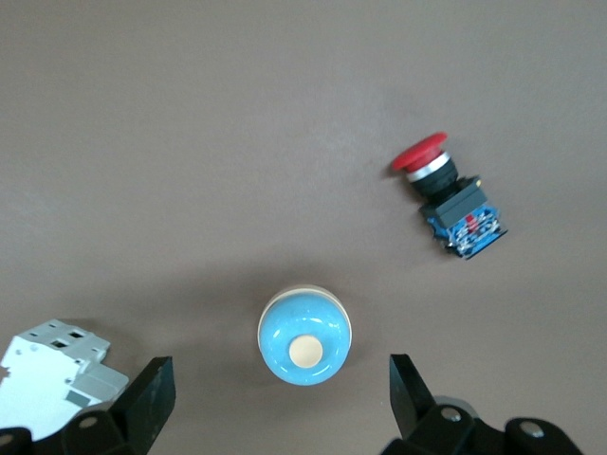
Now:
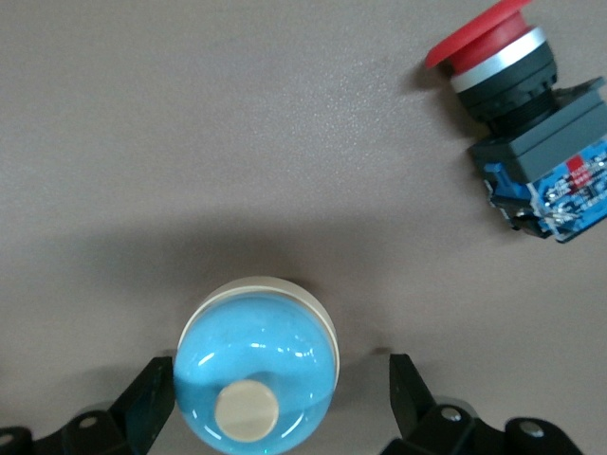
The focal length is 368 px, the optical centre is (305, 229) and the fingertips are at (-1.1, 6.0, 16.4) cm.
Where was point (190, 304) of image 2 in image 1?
[262, 303]
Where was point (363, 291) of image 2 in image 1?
[364, 292]
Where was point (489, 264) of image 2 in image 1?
[435, 274]
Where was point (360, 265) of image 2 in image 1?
[361, 277]
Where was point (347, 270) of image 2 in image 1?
[354, 280]
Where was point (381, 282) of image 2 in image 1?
[374, 286]
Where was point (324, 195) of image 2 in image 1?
[339, 236]
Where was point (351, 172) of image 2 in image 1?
[354, 222]
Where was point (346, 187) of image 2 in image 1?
[351, 231]
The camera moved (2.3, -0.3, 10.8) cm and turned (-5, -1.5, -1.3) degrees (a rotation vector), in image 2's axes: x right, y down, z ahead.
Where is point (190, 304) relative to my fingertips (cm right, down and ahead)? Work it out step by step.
In image 1: (262, 303)
Lens distortion: small
With the camera's turn undone = (262, 303) rotated by (5, 1.5, 1.3) degrees = (271, 269)
Disparity in x = 271 - 190 = 81 px
Pixels from centre = 271 - 305 = -34 px
Depth = (focal length × move right - pixels from centre × move ahead) / disparity = (368 × 2.3 - (-34) × 10.8) / 81 = (846.4 - (-367.2)) / 81 = 1213.6 / 81 = 15.0 cm
Right of the camera = (x - centre x) × depth / focal length = (190 - 305) × 15.0 / 368 = -4.7 cm
Down from the camera = (y - centre y) × depth / focal length = (304 - 229) × 15.0 / 368 = 3.1 cm
From the fingertips = (right, down, depth) - fingertips = (-4.7, 3.1, 15.0) - (-1.1, 6.0, 16.4) = (-3.6, -2.9, -1.4) cm
Between the fingers? no
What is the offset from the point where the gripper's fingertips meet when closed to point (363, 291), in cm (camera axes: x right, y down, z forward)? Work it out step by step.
In image 1: (364, 292)
Lens distortion: small
With the camera's turn undone = (364, 292) rotated by (5, 1.5, 1.3) degrees = (372, 261)
Disparity in y = 261 - 291 = -30 px
Pixels from centre = 261 - 229 = 32 px
Depth = (focal length × move down - pixels from centre × move ahead) / disparity = (368 × (-0.3) - 32 × 10.8) / (-30) = (-110.4 - 345.6) / (-30) = -456 / (-30) = 15.2 cm
Right of the camera = (x - centre x) × depth / focal length = (363 - 305) × 15.2 / 368 = 2.4 cm
Down from the camera = (y - centre y) × depth / focal length = (291 - 229) × 15.2 / 368 = 2.6 cm
From the fingertips = (right, down, depth) - fingertips = (2.4, 2.6, 15.2) - (-1.1, 6.0, 16.4) = (3.5, -3.4, -1.2) cm
Between the fingers? no
